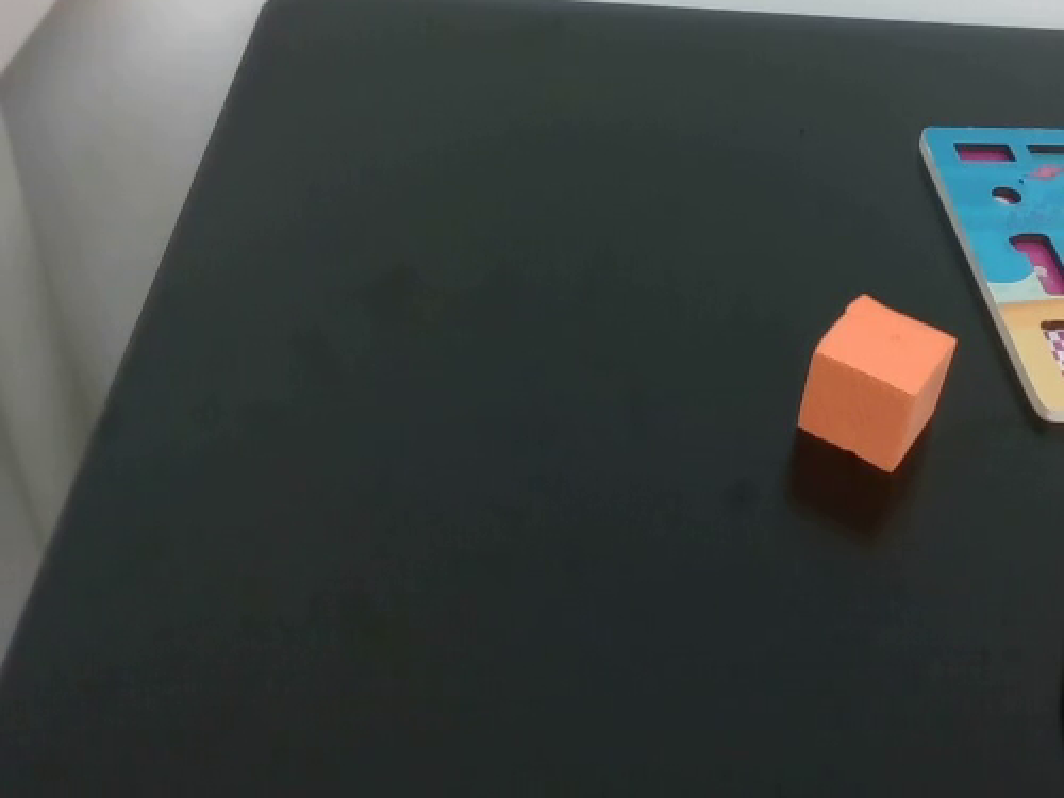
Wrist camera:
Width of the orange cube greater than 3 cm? yes
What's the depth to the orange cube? 38.0 cm
